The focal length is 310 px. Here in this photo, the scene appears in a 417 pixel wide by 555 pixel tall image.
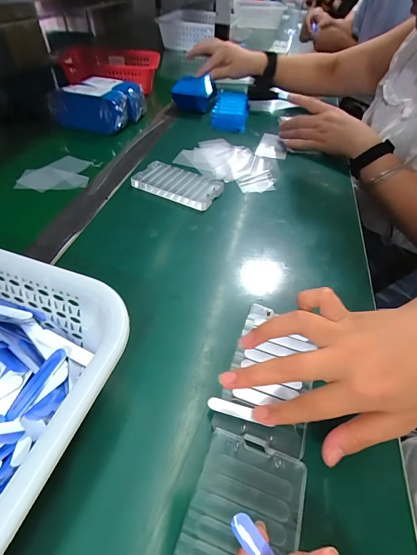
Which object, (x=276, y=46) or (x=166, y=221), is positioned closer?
(x=166, y=221)

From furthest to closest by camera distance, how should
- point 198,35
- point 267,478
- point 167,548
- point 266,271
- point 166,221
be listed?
point 198,35 > point 166,221 > point 266,271 > point 267,478 > point 167,548

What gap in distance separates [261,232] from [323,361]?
0.755 ft

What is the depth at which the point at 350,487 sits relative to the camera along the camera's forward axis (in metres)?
0.214

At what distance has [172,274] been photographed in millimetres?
342

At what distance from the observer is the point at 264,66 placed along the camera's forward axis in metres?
0.694

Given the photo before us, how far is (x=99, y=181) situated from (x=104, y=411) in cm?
32.8

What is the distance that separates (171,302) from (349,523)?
219 millimetres

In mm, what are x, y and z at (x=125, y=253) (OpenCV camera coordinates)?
(-94, -27, 351)

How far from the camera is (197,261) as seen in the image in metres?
0.360

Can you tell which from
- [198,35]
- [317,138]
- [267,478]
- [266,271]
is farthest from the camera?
[198,35]

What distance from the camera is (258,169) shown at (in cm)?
50.5

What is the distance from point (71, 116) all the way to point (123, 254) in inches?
14.98

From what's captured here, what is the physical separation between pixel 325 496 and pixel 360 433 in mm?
53

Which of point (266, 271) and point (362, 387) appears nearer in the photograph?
point (362, 387)

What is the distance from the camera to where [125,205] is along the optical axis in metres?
0.420

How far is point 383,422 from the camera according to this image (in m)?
0.201

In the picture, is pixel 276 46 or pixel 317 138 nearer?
pixel 317 138

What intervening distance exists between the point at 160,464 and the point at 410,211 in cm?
51.1

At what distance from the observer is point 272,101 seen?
2.272 ft

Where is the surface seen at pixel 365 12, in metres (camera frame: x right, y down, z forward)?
(0.568, -0.958, 1.114)

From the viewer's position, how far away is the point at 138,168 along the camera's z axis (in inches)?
18.66

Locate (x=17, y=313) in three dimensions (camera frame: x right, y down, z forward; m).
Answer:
(-0.145, 0.027, 0.233)
